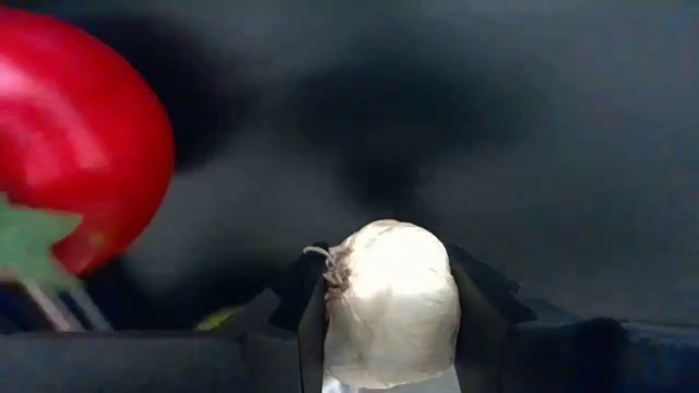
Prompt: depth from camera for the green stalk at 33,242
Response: From where the picture was taken, the green stalk at 33,242 is about 7.7 cm away.

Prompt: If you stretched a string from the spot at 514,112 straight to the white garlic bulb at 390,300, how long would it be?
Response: As the crow flies, the spot at 514,112 to the white garlic bulb at 390,300 is 7.9 cm.

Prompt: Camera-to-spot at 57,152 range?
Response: The estimated depth of the spot at 57,152 from the camera is 7.5 cm.

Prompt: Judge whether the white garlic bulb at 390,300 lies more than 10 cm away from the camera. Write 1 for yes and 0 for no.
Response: 0

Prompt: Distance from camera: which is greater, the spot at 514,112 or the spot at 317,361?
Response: Comparing the spot at 317,361 and the spot at 514,112, the more distant object is the spot at 514,112.

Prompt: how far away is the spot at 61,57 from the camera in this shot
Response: The distance from the camera to the spot at 61,57 is 7.7 cm.

